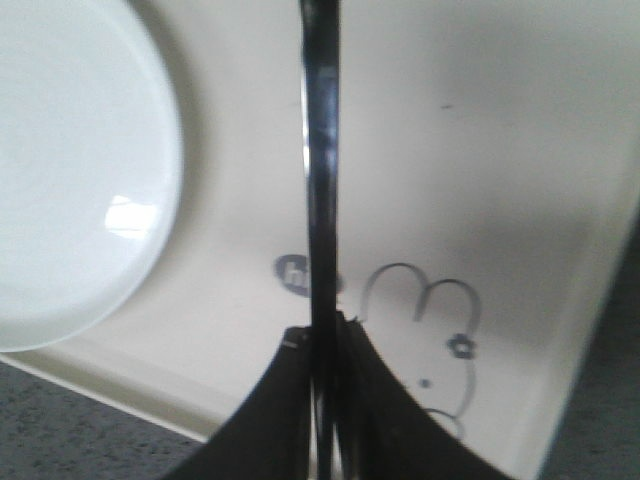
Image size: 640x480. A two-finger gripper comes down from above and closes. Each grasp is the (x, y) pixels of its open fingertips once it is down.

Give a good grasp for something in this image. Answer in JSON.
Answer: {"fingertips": [[113, 421], [130, 370]]}

